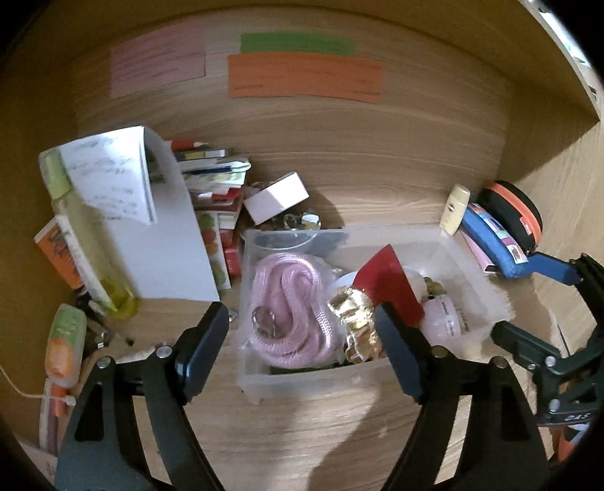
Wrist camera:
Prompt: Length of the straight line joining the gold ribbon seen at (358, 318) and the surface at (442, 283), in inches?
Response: I'd say 8.0 in.

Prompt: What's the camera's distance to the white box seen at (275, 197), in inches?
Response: Roughly 10.3 in from the viewpoint.

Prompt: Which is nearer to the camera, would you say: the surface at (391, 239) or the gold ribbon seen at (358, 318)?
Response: the gold ribbon seen at (358, 318)

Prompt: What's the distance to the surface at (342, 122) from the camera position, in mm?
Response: About 282 mm from the camera.

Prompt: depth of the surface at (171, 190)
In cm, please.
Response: It's 16.6 cm away.

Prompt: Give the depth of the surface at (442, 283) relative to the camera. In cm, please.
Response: 27.7 cm or so.

